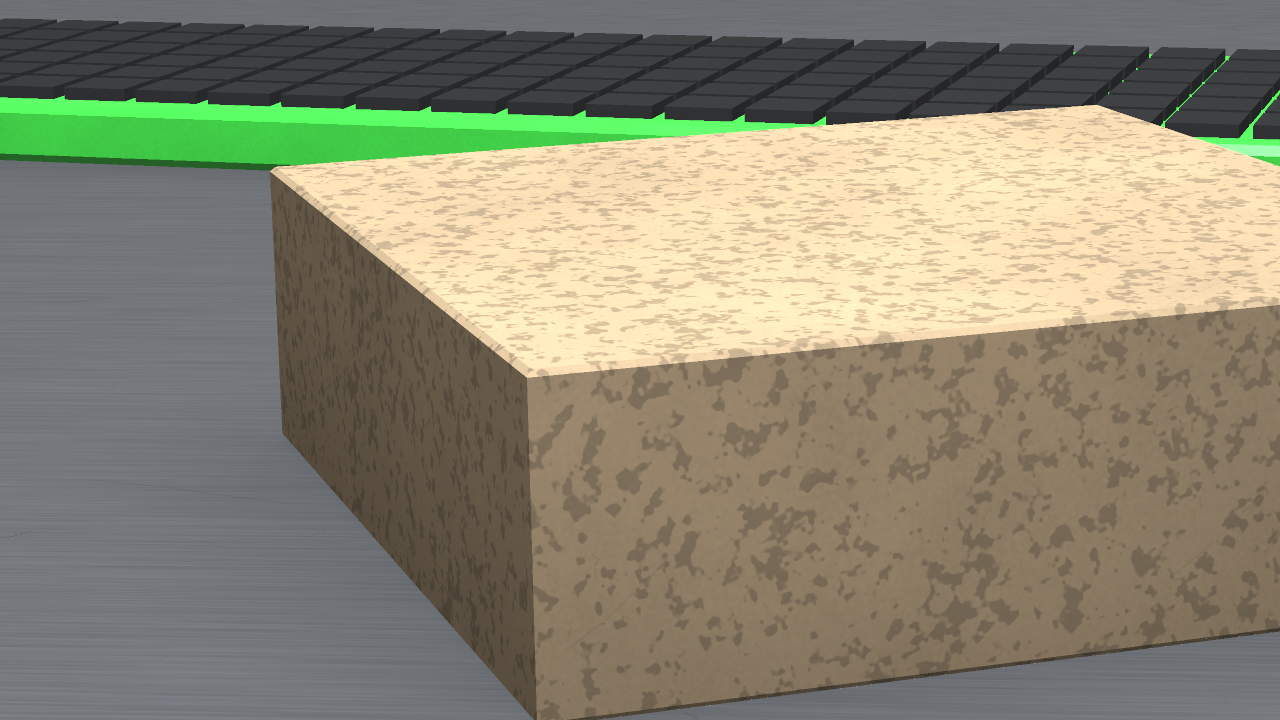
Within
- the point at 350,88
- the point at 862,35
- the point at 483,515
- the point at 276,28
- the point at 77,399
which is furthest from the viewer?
the point at 862,35

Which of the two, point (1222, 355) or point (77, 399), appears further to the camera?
point (77, 399)

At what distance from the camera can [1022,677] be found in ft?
1.378

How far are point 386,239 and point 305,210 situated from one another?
3.9 cm

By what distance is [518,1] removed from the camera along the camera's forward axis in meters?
1.072

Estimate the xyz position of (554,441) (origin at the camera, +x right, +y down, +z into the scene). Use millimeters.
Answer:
(-10, 10, 397)

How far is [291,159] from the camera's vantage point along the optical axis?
777 millimetres

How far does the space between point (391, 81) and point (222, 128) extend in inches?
1.89

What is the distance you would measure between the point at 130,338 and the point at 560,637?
231 millimetres

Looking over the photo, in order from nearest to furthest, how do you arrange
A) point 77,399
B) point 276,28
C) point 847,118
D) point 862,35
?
1. point 77,399
2. point 847,118
3. point 276,28
4. point 862,35

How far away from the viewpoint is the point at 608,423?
39.9 centimetres

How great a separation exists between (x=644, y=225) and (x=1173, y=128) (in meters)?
0.270

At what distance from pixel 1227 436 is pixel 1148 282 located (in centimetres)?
2.4

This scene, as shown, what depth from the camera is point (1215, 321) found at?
42.2cm

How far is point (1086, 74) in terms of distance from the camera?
2.588 feet

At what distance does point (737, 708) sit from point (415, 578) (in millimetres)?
67

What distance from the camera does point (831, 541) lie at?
412 millimetres

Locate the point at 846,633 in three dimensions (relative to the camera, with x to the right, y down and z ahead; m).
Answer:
(0.026, 0.034, 0.415)

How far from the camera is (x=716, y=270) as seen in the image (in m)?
0.447

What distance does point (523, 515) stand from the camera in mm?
402

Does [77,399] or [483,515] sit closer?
[483,515]

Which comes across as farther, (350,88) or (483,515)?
(350,88)

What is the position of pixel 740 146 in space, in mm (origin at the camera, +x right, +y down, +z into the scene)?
(16, -35, 541)
